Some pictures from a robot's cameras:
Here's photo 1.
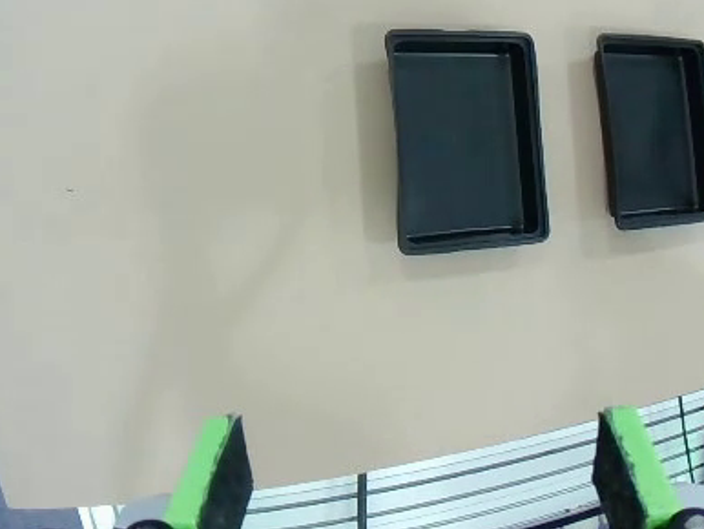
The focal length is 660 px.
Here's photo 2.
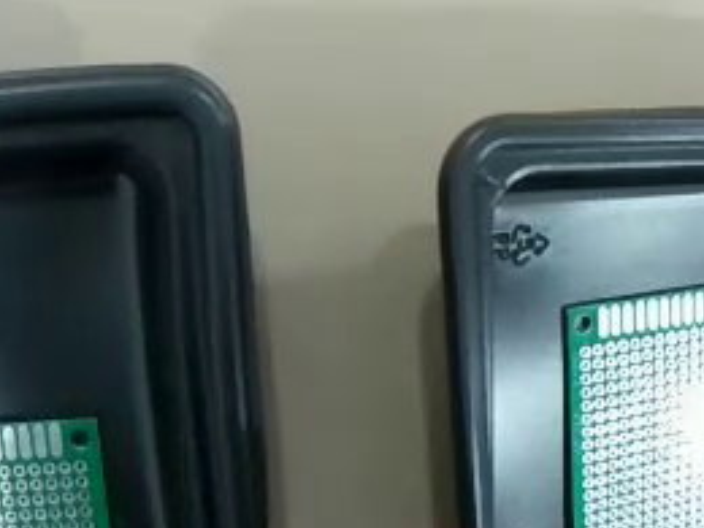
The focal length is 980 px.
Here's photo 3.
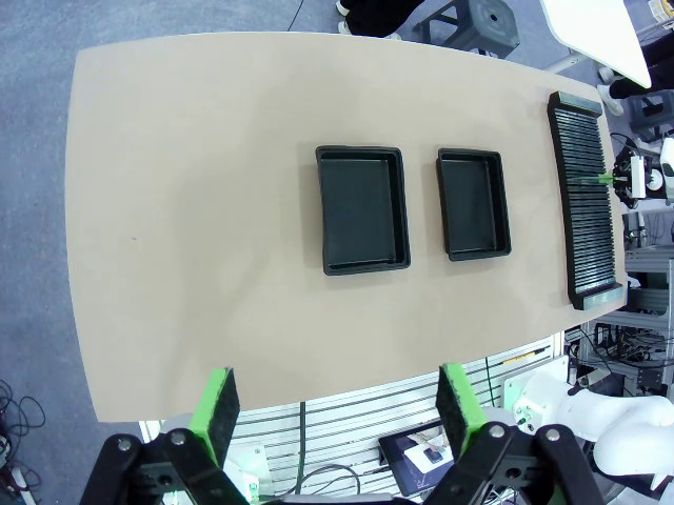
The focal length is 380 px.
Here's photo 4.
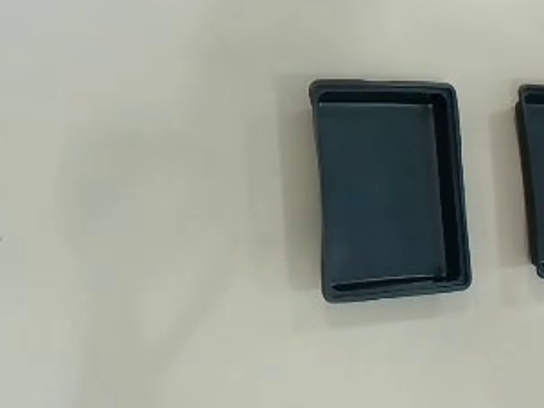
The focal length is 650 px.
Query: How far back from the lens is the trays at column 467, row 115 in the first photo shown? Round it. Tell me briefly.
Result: Estimated at 57 centimetres.
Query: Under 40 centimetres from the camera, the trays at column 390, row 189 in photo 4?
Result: no
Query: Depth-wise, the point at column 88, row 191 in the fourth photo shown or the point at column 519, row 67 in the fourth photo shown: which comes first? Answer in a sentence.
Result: The nearer one is the point at column 88, row 191 in the fourth photo shown.
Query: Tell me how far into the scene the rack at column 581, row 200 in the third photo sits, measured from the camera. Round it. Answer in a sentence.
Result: The depth is 72 centimetres.
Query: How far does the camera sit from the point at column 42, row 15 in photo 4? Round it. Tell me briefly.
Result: Roughly 54 centimetres from the viewpoint.
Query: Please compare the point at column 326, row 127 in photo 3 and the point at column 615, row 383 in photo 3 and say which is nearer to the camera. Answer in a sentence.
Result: That would be the point at column 326, row 127 in photo 3.
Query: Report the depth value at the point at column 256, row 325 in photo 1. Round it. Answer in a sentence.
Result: The camera is 55 centimetres from the point at column 256, row 325 in photo 1.
